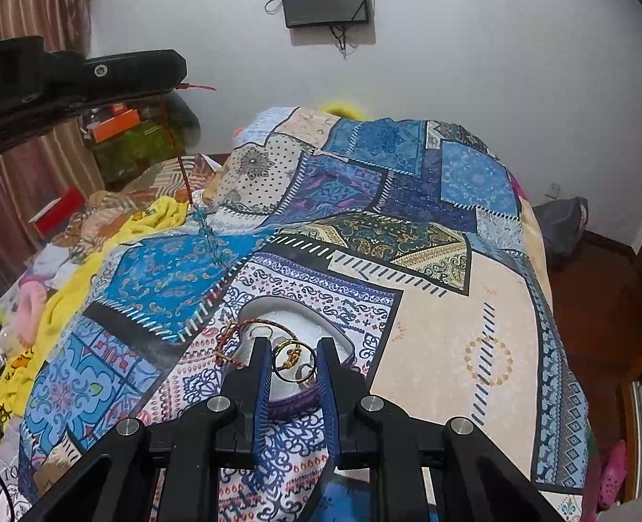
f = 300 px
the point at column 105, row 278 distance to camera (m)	0.370
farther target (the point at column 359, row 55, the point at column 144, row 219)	point at column 359, row 55
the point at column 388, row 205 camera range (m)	0.570
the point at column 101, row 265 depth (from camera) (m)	0.428
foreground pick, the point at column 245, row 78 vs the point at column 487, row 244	point at column 487, row 244
